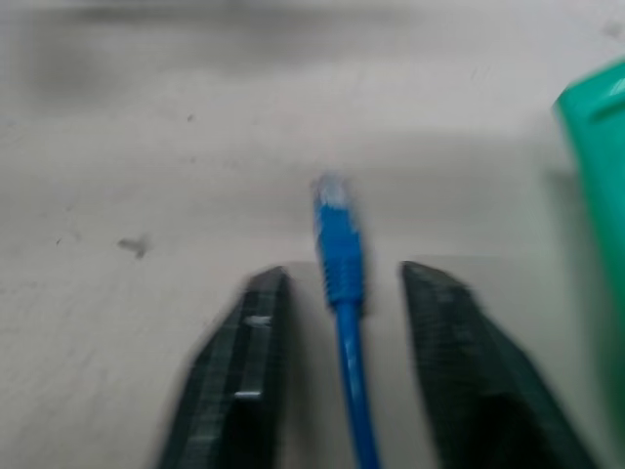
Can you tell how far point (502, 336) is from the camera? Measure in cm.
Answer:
6.9 centimeters
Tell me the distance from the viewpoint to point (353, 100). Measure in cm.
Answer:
14.2 centimeters
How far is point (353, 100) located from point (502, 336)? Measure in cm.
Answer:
10.1 centimeters
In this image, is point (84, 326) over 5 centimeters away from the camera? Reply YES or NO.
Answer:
YES
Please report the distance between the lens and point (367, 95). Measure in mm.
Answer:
144 millimeters
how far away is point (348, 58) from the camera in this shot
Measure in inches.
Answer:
6.1 inches
